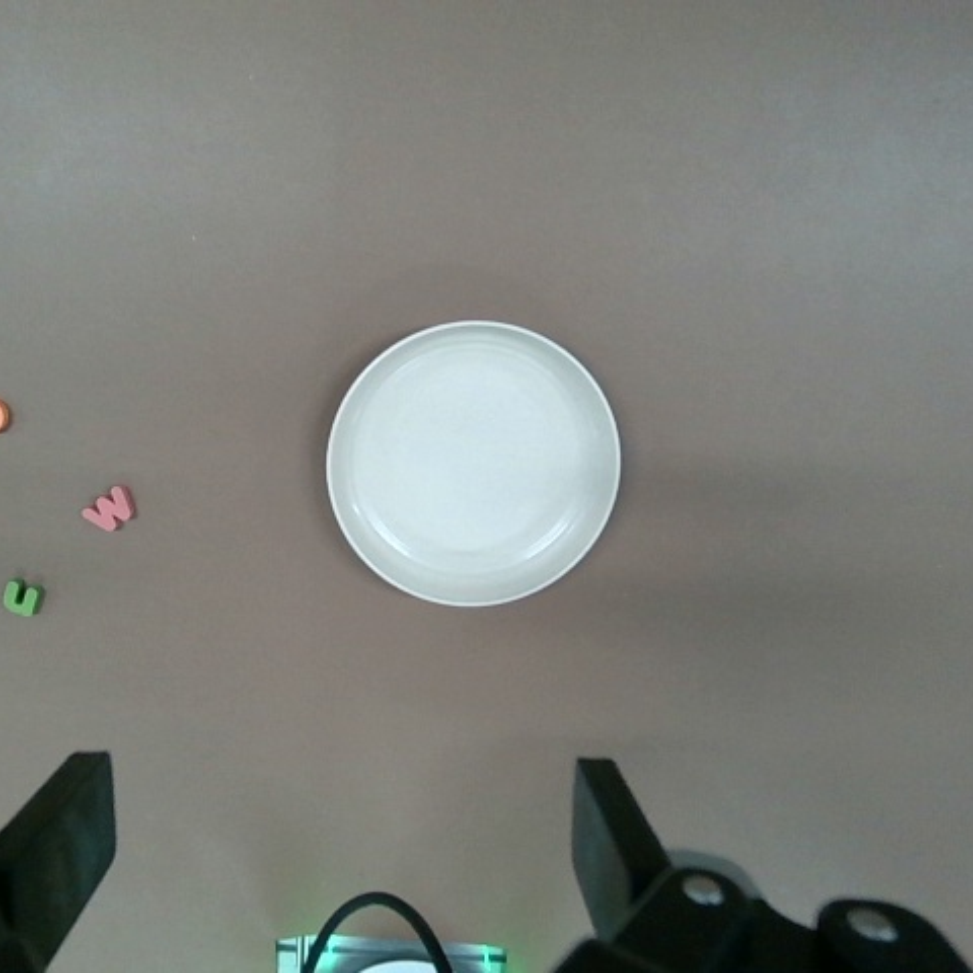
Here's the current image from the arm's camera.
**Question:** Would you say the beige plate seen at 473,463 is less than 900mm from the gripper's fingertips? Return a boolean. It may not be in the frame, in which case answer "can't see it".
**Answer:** True

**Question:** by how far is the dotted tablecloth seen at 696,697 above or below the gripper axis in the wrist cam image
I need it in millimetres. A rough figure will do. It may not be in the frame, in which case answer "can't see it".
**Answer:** can't see it

